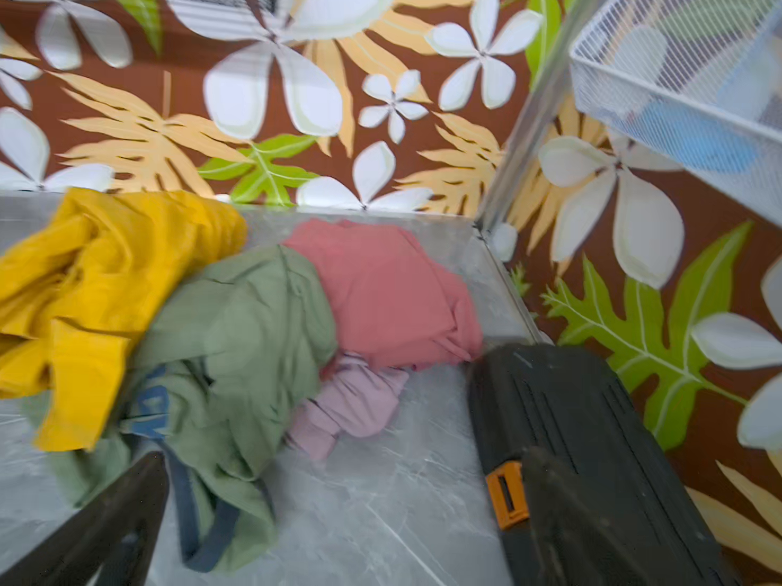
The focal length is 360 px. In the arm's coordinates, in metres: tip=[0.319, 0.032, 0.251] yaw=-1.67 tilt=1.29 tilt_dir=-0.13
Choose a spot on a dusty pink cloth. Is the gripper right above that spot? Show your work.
Dusty pink cloth: pixel (356, 402)
Going straight down, the gripper lands: below the image
Gap right in the image ≈ 0.039 m
Gap up in the image ≈ 0.134 m
Image right, in the arm's axes = (cos(yaw), sin(yaw)) = (cos(-1.67), sin(-1.67)) = (-0.099, -0.995)
Image up, in the arm's axes = (-sin(yaw), cos(yaw)) = (0.995, -0.099)
Move = gap right * image right + gap up * image up = 0.039 * (-0.099, -0.995) + 0.134 * (0.995, -0.099) = (0.129, -0.052) m
New position = tip + move = (0.319, 0.032) + (0.129, -0.052) = (0.448, -0.020) m
Length of the move = sqrt(0.129^2 + (-0.052)^2) = 0.139 m
Lined up (within 0.02 m)? 0.139 >= 0.02, so no
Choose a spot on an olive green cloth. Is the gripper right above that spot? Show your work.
Olive green cloth: pixel (239, 337)
Going straight down, the gripper lands: below the image
Gap right in the image ≈ -0.065 m
Gap up in the image ≈ 0.135 m
Image right, in the arm's axes = (cos(yaw), sin(yaw)) = (cos(-1.67), sin(-1.67)) = (-0.099, -0.995)
Image up, in the arm's axes = (-sin(yaw), cos(yaw)) = (0.995, -0.099)
Move = gap right * image right + gap up * image up = -0.065 * (-0.099, -0.995) + 0.135 * (0.995, -0.099) = (0.141, 0.051) m
New position = tip + move = (0.319, 0.032) + (0.141, 0.051) = (0.460, 0.083) m
Length of the move = sqrt(0.141^2 + 0.051^2) = 0.150 m
Lined up (within 0.02 m)? 0.150 >= 0.02, so no
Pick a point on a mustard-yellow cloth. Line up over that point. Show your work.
Mustard-yellow cloth: pixel (55, 317)
Going straight down, the gripper lands: below the image
Gap right in the image ≈ -0.201 m
Gap up in the image ≈ 0.139 m
Image right, in the arm's axes = (cos(yaw), sin(yaw)) = (cos(-1.67), sin(-1.67)) = (-0.099, -0.995)
Image up, in the arm's axes = (-sin(yaw), cos(yaw)) = (0.995, -0.099)
Move = gap right * image right + gap up * image up = -0.201 * (-0.099, -0.995) + 0.139 * (0.995, -0.099) = (0.158, 0.186) m
New position = tip + move = (0.319, 0.032) + (0.158, 0.186) = (0.477, 0.218) m
Length of the move = sqrt(0.158^2 + 0.186^2) = 0.244 m
Already lined up (within 0.02 m)? 0.244 >= 0.02, so no
